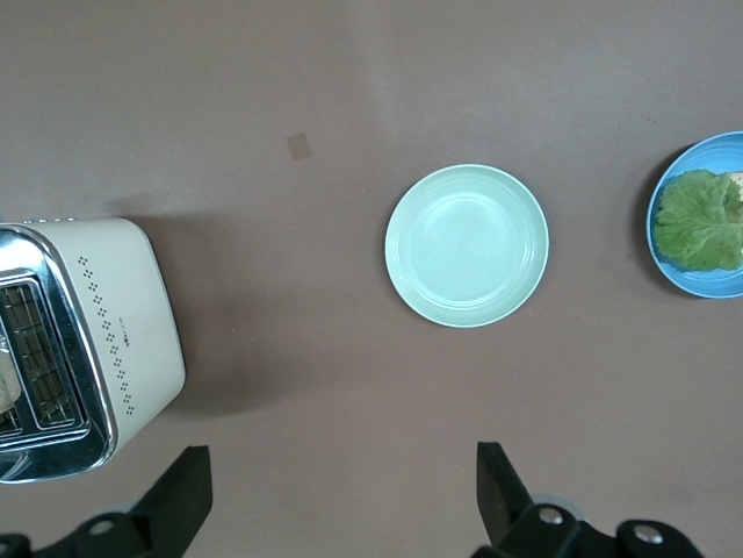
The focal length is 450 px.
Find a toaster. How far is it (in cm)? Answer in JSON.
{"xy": [91, 359], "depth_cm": 41.8}
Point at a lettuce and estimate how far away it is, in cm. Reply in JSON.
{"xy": [698, 231], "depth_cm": 52.1}
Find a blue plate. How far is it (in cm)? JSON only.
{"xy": [718, 154], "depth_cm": 53.9}
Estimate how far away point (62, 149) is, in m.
0.56
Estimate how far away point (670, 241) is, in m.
0.53
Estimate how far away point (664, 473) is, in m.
0.62
